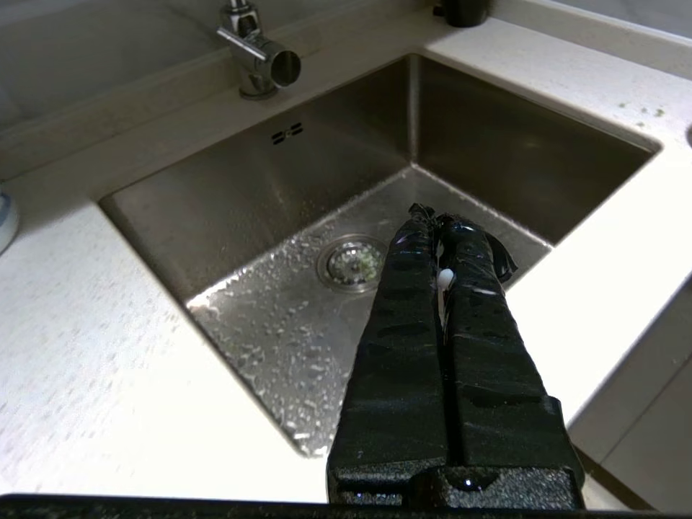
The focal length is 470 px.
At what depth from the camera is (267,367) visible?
0.632 m

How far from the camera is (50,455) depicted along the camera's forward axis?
33.6cm

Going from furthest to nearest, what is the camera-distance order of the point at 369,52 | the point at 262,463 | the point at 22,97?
the point at 369,52
the point at 22,97
the point at 262,463

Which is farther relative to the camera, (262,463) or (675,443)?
(675,443)

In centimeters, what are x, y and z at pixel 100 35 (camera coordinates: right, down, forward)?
(-27.9, -25.6, 56.8)

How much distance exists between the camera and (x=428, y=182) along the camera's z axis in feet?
2.709

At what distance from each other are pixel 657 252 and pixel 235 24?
52.6 centimetres

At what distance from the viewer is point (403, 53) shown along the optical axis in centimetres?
71.9

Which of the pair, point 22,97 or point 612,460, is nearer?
point 22,97

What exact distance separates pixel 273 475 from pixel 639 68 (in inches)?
26.75

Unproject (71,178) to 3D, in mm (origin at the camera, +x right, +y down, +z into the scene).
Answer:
(-310, -92, 566)

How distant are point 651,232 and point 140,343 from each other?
1.503 feet

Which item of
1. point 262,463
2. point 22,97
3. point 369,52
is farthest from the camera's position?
point 369,52

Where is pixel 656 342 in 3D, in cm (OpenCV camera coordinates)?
(46.5, 12.5, 66.0)

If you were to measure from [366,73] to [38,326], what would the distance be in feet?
1.695

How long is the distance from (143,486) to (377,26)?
724 millimetres

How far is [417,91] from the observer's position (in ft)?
2.509

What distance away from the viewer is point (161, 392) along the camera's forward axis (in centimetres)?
36.0

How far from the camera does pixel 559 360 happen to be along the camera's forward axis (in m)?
0.338

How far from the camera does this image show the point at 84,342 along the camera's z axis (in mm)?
401

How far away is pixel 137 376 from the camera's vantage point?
0.373m

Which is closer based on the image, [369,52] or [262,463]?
[262,463]

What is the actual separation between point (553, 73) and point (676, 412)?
0.569m
